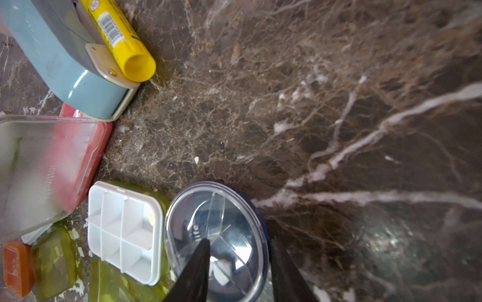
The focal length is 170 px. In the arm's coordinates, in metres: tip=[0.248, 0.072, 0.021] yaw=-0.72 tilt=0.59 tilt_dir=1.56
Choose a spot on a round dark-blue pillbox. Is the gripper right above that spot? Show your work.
Round dark-blue pillbox: at (221, 209)
Spot straight below the gripper: (241, 245)
Error right in the image ≈ -0.014 m
Error up in the image ≈ 0.019 m
Image right, in the arm's axes = (cos(yaw), sin(yaw)) = (cos(-0.72), sin(-0.72)) = (0.752, -0.659)
Image up, in the arm's axes = (-sin(yaw), cos(yaw)) = (0.659, 0.752)
Move = error right * image right + error up * image up = -0.014 * (0.752, -0.659) + 0.019 * (0.659, 0.752) = (0.002, 0.024) m
Target = tip + move = (0.248, 0.072) + (0.002, 0.024) = (0.250, 0.096) m
Length of the move = sqrt(0.002^2 + 0.024^2) = 0.024 m
Lined up (within 0.02 m)? 0.024 >= 0.02, so no
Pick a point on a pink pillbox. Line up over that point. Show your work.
Pink pillbox: at (101, 146)
Spot straight below the gripper: (241, 245)
Error right in the image ≈ -0.151 m
Error up in the image ≈ 0.052 m
Image right, in the arm's axes = (cos(yaw), sin(yaw)) = (cos(-0.72), sin(-0.72)) = (0.752, -0.659)
Image up, in the arm's axes = (-sin(yaw), cos(yaw)) = (0.659, 0.752)
Move = error right * image right + error up * image up = -0.151 * (0.752, -0.659) + 0.052 * (0.659, 0.752) = (-0.079, 0.139) m
Target = tip + move = (0.248, 0.072) + (-0.079, 0.139) = (0.169, 0.211) m
Length of the move = sqrt((-0.079)^2 + 0.139^2) = 0.160 m
Lined up before the move (within 0.02 m)? 0.160 >= 0.02, so no
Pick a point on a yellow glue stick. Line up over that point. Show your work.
Yellow glue stick: at (120, 37)
Spot straight below the gripper: (241, 245)
Error right in the image ≈ -0.099 m
Error up in the image ≈ 0.129 m
Image right, in the arm's axes = (cos(yaw), sin(yaw)) = (cos(-0.72), sin(-0.72)) = (0.752, -0.659)
Image up, in the arm's axes = (-sin(yaw), cos(yaw)) = (0.659, 0.752)
Move = error right * image right + error up * image up = -0.099 * (0.752, -0.659) + 0.129 * (0.659, 0.752) = (0.011, 0.162) m
Target = tip + move = (0.248, 0.072) + (0.011, 0.162) = (0.259, 0.234) m
Length of the move = sqrt(0.011^2 + 0.162^2) = 0.162 m
Lined up before the move (within 0.02 m)? 0.162 >= 0.02, so no
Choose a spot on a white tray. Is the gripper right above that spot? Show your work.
White tray: at (122, 227)
Spot straight below the gripper: (241, 245)
Error right in the image ≈ -0.103 m
Error up in the image ≈ -0.007 m, ignoring height (the point only appears above the landing spot because of the viewpoint)
Image right, in the arm's axes = (cos(yaw), sin(yaw)) = (cos(-0.72), sin(-0.72)) = (0.752, -0.659)
Image up, in the arm's axes = (-sin(yaw), cos(yaw)) = (0.659, 0.752)
Move = error right * image right + error up * image up = -0.103 * (0.752, -0.659) + (-0.007) * (0.659, 0.752) = (-0.082, 0.063) m
Target = tip + move = (0.248, 0.072) + (-0.082, 0.063) = (0.166, 0.135) m
Length of the move = sqrt((-0.082)^2 + 0.063^2) = 0.103 m
Lined up (within 0.02 m)? 0.103 >= 0.02, so no
